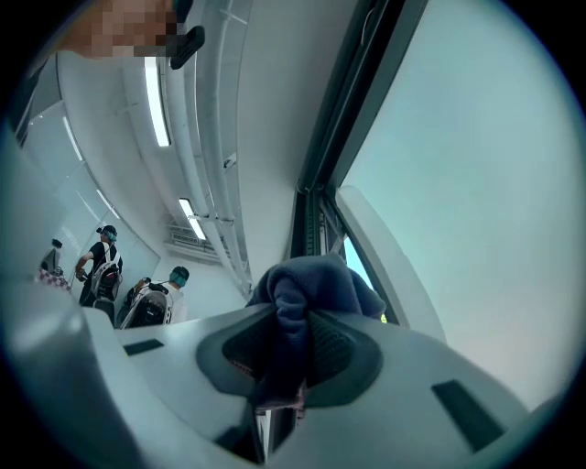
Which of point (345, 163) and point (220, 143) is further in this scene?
point (220, 143)

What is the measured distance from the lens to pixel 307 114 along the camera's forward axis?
0.346 meters

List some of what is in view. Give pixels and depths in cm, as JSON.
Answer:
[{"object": "cloth", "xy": [311, 284], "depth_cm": 9.6}]

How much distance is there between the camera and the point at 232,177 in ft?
6.282

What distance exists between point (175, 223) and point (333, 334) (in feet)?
15.550

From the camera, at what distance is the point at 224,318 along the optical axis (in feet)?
0.227

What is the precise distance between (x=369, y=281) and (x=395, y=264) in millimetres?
74

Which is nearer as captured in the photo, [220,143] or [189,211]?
[220,143]

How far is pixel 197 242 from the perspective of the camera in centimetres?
346.1

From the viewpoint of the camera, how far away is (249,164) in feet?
1.628

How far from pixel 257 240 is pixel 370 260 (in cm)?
75.9

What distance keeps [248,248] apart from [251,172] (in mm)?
644

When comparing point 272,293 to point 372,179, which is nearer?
point 272,293

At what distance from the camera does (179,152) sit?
0.629m

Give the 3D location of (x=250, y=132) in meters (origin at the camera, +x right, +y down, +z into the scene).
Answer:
(-0.151, -0.352, 0.397)

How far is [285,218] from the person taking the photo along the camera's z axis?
73.5cm

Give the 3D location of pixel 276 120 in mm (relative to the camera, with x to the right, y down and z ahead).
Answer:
(-60, -369, 367)

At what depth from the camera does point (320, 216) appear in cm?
39.3
